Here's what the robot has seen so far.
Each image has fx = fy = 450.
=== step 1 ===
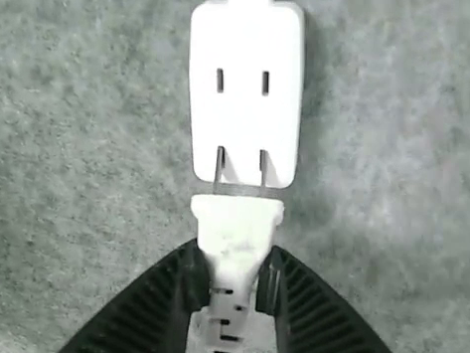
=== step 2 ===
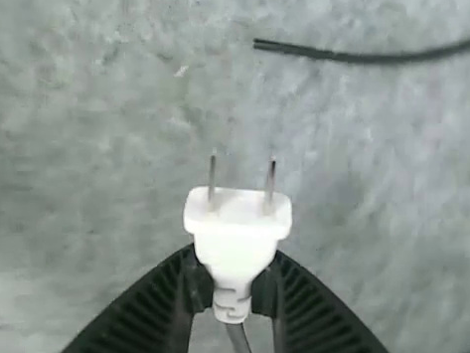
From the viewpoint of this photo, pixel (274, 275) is 10.8 cm away.
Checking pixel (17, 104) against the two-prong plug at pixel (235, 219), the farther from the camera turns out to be pixel (17, 104).
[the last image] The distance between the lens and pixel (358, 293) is 19.4 cm.
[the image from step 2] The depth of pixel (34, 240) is 19.8 cm.
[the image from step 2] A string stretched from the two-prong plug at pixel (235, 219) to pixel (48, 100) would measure 10.5 cm.
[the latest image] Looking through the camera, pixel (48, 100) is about 17.3 cm away.
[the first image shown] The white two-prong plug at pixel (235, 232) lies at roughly 11.8 cm from the camera.
